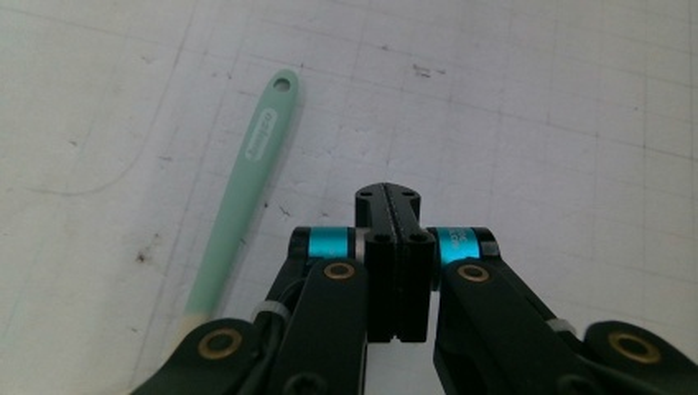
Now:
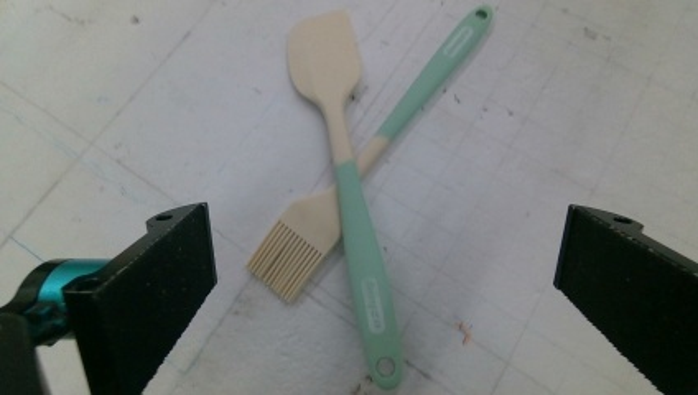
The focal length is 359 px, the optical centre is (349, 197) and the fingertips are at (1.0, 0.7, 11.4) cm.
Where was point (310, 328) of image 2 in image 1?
out of view
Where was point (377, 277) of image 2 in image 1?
out of view
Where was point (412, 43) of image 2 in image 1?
[203, 148]
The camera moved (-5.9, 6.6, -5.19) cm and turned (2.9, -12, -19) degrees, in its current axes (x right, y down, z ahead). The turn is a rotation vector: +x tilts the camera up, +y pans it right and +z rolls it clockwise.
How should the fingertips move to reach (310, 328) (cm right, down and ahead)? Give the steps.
In image 1: out of view, so can't triangulate
Estimated depth ≈ 17.5 cm
Right of the camera = (x - centre x) · depth / focal length = (310 - 349) · 17.5 / 359 = -1.9 cm
Down from the camera = (y - centre y) · depth / focal length = (328 - 197) · 17.5 / 359 = 6.4 cm
From the fingertips = (right, down, depth) - fingertips = (-1.9, 6.4, 17.5) - (1.0, 0.7, 11.4) = (-2.9, 5.7, 6.1) cm
Between the fingers? no
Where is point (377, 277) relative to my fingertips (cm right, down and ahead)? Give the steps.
In image 1: out of view, so can't triangulate
Estimated depth ≈ 16.9 cm
Right of the camera = (x - centre x) · depth / focal length = (377 - 349) · 16.9 / 359 = 1.3 cm
Down from the camera = (y - centre y) · depth / focal length = (277 - 197) · 16.9 / 359 = 3.8 cm
From the fingertips = (right, down, depth) - fingertips = (1.3, 3.8, 16.9) - (1.0, 0.7, 11.4) = (0.3, 3.1, 5.5) cm
Between the fingers? no
